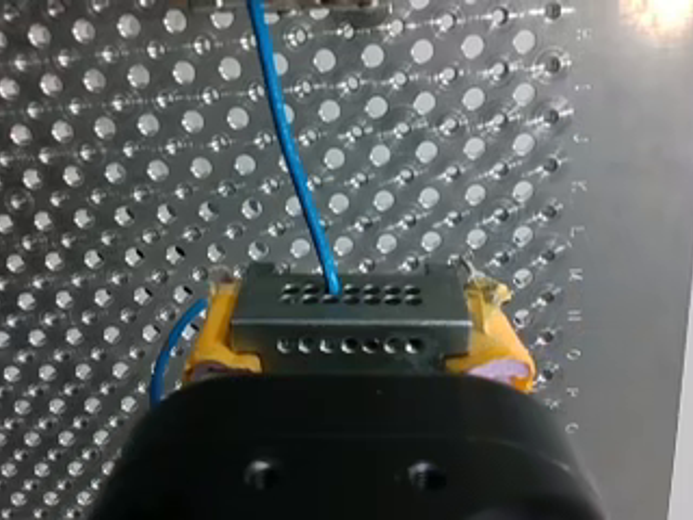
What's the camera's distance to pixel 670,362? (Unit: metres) 0.299m
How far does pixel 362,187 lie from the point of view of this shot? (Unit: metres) 0.285m
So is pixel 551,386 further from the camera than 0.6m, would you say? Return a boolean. false
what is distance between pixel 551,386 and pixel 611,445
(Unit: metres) 0.045m
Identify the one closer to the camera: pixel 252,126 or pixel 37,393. pixel 252,126
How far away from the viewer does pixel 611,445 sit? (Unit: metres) 0.317m
